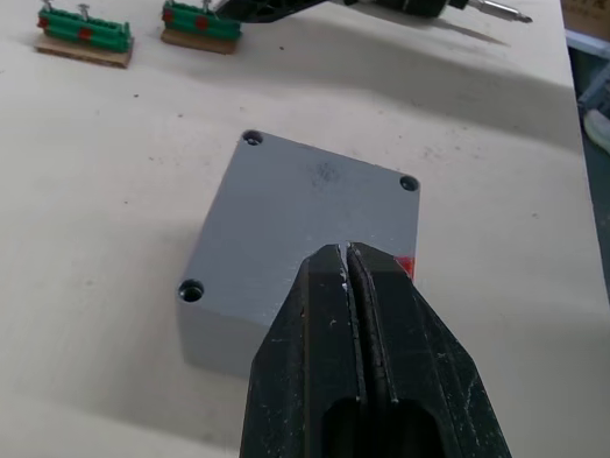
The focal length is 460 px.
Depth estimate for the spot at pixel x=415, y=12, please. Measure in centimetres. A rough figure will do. 34 centimetres
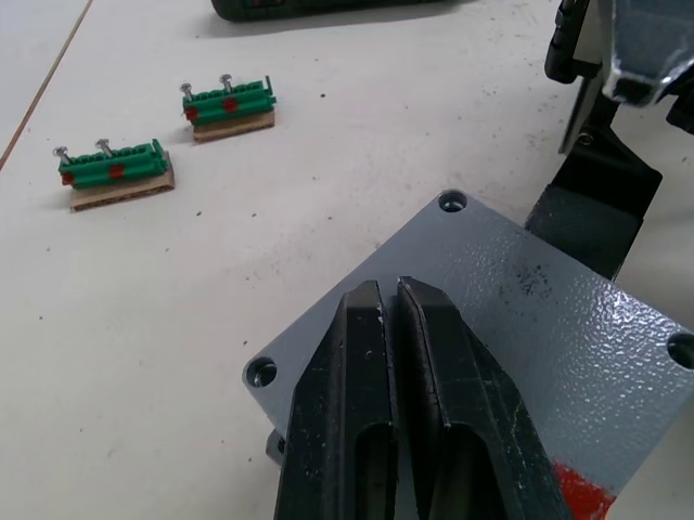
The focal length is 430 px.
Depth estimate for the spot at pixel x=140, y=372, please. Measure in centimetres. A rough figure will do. 16 centimetres
